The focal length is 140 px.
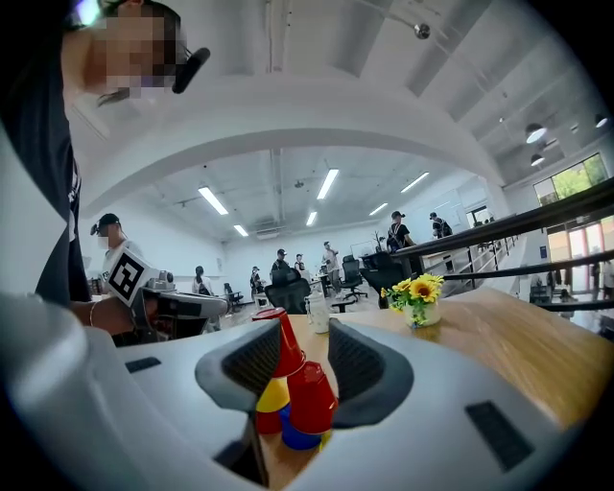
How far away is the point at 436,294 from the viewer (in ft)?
1.111

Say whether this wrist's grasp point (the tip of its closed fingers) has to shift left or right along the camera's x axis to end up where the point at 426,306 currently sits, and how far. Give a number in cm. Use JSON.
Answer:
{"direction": "right", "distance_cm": 37.7}

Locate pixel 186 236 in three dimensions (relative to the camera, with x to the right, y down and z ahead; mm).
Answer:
(-3583, -403, 3638)

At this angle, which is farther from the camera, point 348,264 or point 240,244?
point 240,244

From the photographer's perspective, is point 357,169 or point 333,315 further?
point 357,169

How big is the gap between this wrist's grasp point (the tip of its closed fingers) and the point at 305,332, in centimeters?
58.5

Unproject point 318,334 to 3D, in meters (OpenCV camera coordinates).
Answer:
(0.055, 0.352, 0.553)

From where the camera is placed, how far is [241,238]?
5.837 m

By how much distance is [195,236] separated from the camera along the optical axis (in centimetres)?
411.5

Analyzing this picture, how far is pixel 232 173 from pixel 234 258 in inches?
147.79

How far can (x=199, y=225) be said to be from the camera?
431.0 centimetres

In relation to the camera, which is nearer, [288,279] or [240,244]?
[288,279]

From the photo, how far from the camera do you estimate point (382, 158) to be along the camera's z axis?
11.168ft

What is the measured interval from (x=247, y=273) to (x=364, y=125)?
574.7 centimetres

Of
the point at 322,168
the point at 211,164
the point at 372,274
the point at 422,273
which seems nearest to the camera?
the point at 422,273

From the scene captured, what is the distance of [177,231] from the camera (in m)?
3.251

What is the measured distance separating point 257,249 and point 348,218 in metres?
4.051

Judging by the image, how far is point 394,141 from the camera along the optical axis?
123.4 cm

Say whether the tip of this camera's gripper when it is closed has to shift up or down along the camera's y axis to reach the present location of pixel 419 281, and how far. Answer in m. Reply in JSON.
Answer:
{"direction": "down", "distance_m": 0.052}

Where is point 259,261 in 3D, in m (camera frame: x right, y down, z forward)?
(-1.871, 0.471, 5.699)

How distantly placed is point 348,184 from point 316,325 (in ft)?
16.044

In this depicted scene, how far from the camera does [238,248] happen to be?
5.731 metres

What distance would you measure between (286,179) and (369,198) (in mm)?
3711

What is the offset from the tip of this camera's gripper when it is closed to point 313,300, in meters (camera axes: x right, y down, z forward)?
(0.038, 0.160, 0.480)

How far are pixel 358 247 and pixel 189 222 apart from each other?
20.694ft

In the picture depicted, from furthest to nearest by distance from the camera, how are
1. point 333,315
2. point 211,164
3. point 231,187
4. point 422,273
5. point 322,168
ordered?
point 322,168, point 231,187, point 211,164, point 422,273, point 333,315

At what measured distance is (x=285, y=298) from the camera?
4.393 ft
